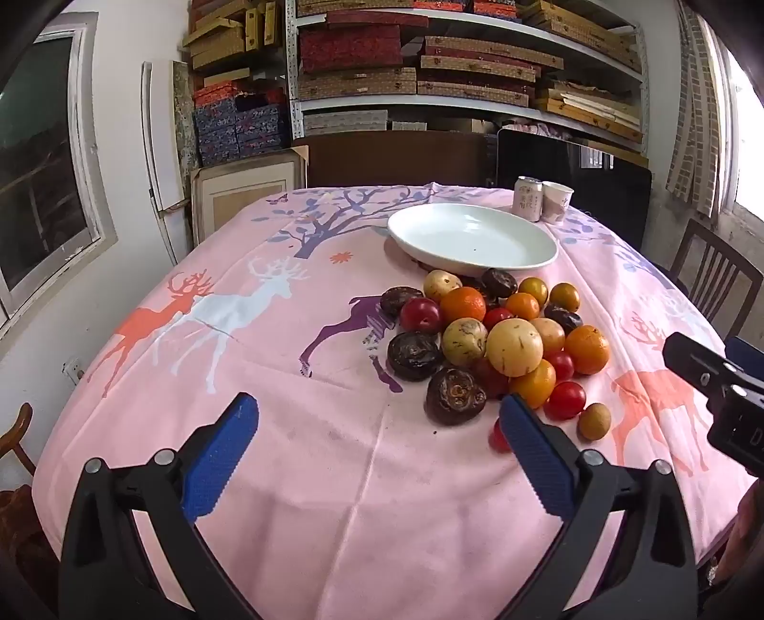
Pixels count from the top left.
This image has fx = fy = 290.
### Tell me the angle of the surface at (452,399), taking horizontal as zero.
19°.

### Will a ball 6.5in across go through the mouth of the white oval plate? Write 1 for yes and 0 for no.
1

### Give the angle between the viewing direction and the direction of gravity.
54°.

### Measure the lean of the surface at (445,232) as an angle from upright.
87°.

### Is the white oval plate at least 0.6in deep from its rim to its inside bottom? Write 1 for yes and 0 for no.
1

